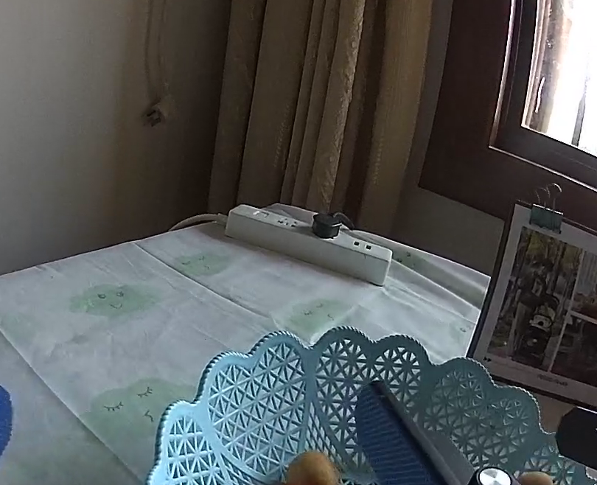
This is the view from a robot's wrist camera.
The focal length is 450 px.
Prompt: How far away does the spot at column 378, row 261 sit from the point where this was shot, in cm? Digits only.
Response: 47.3

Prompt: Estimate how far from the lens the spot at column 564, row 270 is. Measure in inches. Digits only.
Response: 13.6

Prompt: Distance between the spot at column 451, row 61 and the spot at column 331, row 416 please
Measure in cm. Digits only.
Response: 74.3

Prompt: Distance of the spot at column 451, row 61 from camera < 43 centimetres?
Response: No

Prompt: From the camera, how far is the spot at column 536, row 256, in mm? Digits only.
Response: 348

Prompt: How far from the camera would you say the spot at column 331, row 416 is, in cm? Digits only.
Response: 23.2

